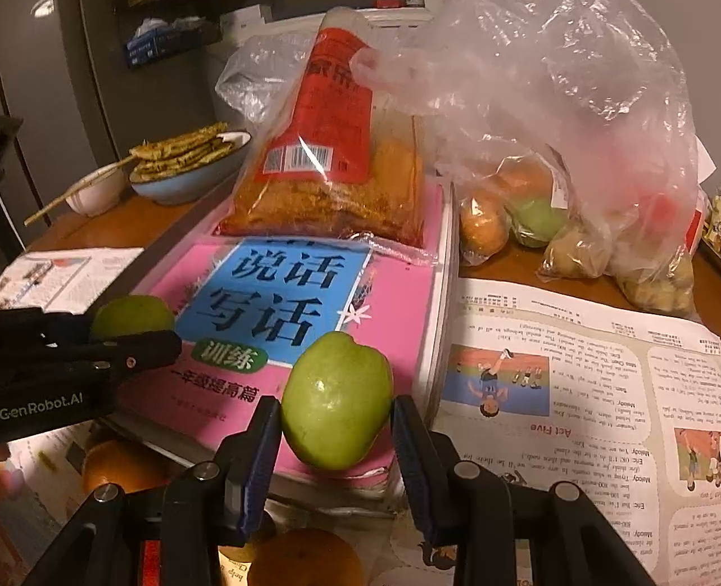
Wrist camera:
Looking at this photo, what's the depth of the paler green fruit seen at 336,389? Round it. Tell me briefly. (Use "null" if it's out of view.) I'd say 10cm.
